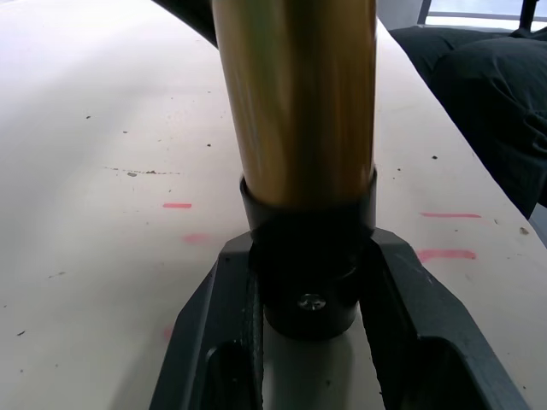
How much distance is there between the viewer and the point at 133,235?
118mm

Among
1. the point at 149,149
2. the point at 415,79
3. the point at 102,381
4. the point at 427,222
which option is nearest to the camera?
the point at 102,381

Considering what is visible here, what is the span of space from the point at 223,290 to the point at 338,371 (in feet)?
0.14

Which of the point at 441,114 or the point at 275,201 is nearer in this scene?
the point at 275,201

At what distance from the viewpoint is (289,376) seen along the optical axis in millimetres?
84

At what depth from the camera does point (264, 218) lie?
6.8 centimetres

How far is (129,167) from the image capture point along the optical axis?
0.485 ft

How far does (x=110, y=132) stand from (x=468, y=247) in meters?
0.17

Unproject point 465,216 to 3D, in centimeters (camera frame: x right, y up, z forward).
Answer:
(7.0, -0.4, 12.3)

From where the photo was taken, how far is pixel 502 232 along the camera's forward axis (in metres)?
0.12

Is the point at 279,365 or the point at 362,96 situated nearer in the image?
the point at 362,96

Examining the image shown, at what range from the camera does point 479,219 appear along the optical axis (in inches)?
4.81

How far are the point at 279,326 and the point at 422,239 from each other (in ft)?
0.20

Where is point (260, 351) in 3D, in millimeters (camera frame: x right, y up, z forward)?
(-4, -32, 73)

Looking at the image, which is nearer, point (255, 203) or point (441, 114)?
point (255, 203)

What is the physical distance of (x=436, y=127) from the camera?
6.76 inches

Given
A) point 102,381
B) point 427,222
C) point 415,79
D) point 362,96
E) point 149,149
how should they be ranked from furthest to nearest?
point 415,79 > point 149,149 > point 427,222 > point 102,381 > point 362,96

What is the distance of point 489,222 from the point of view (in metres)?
0.12

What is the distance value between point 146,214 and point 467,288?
111mm

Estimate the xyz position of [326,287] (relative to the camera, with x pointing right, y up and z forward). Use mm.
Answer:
(11, -19, 76)

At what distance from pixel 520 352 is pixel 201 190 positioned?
0.374ft

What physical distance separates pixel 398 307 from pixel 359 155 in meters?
0.03

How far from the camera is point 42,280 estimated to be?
0.10 m
